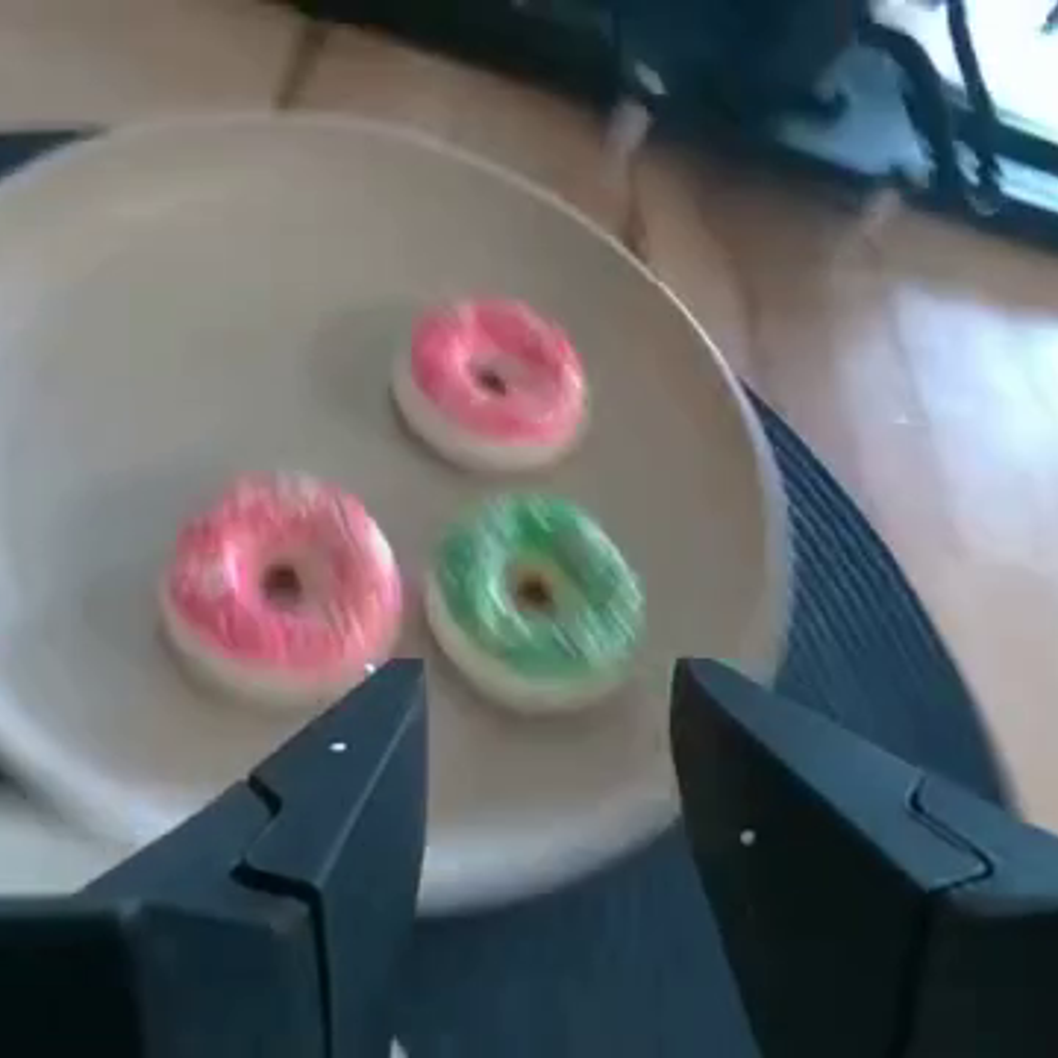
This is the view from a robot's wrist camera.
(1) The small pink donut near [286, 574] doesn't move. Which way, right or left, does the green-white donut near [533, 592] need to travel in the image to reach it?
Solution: left
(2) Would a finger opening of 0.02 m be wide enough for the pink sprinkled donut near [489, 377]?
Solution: Nope
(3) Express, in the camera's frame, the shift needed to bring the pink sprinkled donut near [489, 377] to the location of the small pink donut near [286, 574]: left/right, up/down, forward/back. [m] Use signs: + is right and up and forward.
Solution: -0.041, -0.045, -0.040
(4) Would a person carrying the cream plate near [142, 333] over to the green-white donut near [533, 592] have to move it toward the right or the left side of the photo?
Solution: right
